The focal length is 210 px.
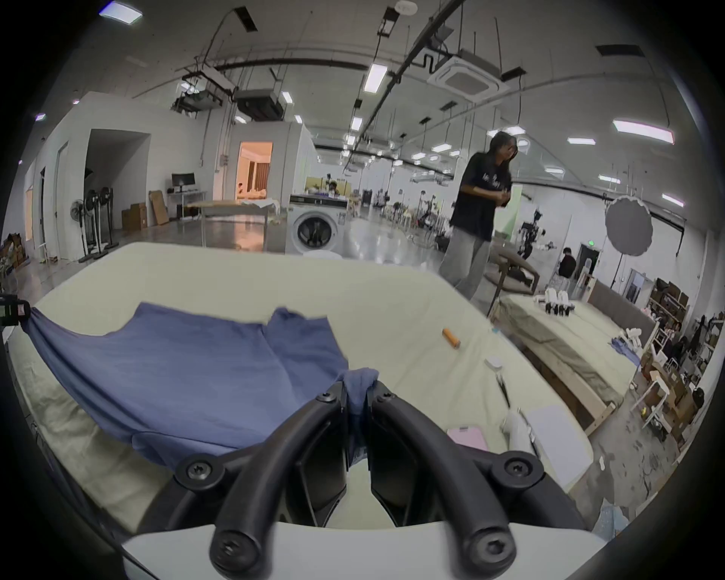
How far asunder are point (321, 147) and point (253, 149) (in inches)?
105.10

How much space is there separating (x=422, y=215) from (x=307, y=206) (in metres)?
6.743

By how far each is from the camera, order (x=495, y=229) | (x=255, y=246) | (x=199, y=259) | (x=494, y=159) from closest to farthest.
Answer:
(x=199, y=259) < (x=494, y=159) < (x=255, y=246) < (x=495, y=229)

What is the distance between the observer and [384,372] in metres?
0.444

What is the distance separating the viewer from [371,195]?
303.83 inches

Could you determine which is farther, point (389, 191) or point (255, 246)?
point (389, 191)

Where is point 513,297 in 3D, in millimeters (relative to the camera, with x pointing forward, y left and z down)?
(1418, -1179, 57)

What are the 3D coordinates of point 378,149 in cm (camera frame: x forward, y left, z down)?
(729.7, -59.8, -555.8)

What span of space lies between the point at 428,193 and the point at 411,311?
8.246 m

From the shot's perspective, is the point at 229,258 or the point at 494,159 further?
the point at 494,159

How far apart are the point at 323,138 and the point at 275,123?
9.030ft

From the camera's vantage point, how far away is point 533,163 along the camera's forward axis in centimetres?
659.7

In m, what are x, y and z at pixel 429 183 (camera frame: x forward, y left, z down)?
(7.528, -2.618, -4.204)

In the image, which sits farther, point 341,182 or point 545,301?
point 341,182

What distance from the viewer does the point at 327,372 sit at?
414 millimetres

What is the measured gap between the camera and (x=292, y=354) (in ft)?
1.419

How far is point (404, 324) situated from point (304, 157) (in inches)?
308.43

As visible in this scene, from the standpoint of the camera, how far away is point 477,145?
5.428 meters

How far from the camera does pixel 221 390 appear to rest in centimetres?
31.3

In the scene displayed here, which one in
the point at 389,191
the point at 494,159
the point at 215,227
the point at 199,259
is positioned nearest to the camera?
the point at 199,259

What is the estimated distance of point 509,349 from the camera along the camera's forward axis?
23.06 inches

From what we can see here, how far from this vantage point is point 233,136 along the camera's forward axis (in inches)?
192.06

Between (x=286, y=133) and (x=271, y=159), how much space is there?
957 mm
